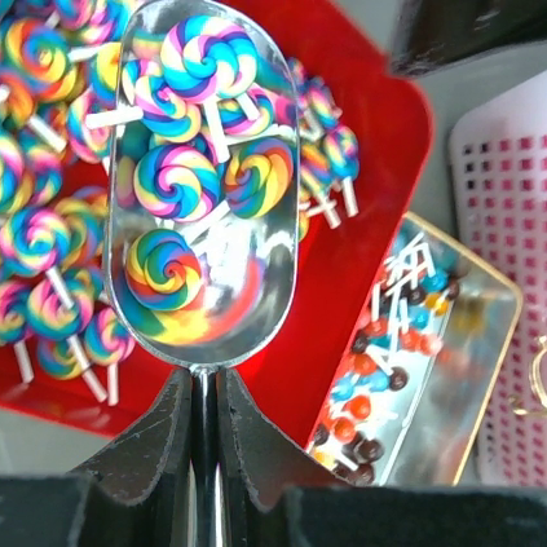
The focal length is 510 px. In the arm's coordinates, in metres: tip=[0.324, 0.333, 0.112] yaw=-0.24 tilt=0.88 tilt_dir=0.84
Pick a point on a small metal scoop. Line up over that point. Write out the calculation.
Small metal scoop: pixel (245, 255)
Going straight down, the gripper lands at: (116, 340)
Error right in the picture ≈ 0.007 m
Error up in the picture ≈ 0.038 m
Picture right, in the arm's axes = (cos(yaw), sin(yaw)) = (cos(-0.24), sin(-0.24)) = (0.971, -0.238)
Picture up, in the arm's axes = (-sin(yaw), cos(yaw)) = (0.238, 0.971)
Move = error right · picture right + error up · picture up = 0.007 · (0.971, -0.238) + 0.038 · (0.238, 0.971) = (0.016, 0.035) m
Target = tip + move = (0.324, 0.333) + (0.016, 0.035) = (0.340, 0.368) m
Distance to move = √(0.016² + 0.035²) = 0.038 m
Lined up already (within 0.02 m)? 0.038 ≥ 0.02, so no
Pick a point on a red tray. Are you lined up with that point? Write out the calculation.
Red tray: pixel (289, 378)
Going straight down, the gripper lands at: (116, 340)
Error right in the picture ≈ 0.082 m
Error up in the picture ≈ -0.022 m
Picture right, in the arm's axes = (cos(yaw), sin(yaw)) = (cos(-0.24), sin(-0.24)) = (0.971, -0.238)
Picture up, in the arm's axes = (-sin(yaw), cos(yaw)) = (0.238, 0.971)
Move = error right · picture right + error up · picture up = 0.082 · (0.971, -0.238) + (-0.022) · (0.238, 0.971) = (0.074, -0.041) m
Target = tip + move = (0.324, 0.333) + (0.074, -0.041) = (0.398, 0.292) m
Distance to move = √(0.074² + (-0.041)²) = 0.085 m
Lined up (within 0.02 m)? 0.085 ≥ 0.02, so no
